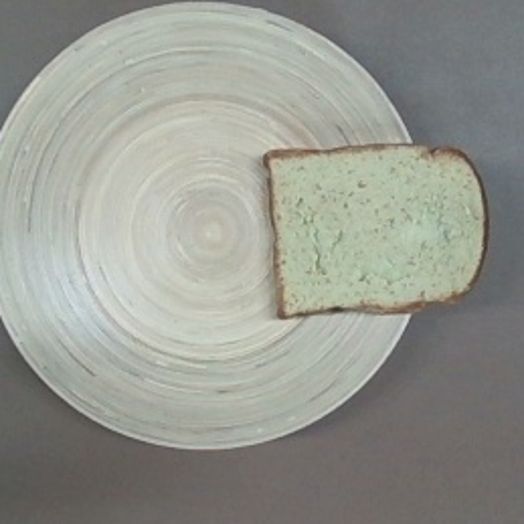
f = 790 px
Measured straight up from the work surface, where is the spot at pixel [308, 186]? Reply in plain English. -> Its height is 34 millimeters.
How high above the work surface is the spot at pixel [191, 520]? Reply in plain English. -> Its height is 0 millimeters.
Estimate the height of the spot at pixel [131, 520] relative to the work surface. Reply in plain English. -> It's 0 millimeters up.
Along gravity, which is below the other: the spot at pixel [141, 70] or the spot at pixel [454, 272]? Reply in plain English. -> It's the spot at pixel [141, 70].
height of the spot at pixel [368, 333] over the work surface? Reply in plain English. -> It's 29 millimeters up.
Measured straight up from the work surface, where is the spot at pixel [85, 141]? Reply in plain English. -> It's 17 millimeters up.
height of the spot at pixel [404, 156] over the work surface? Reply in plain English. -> It's 54 millimeters up.
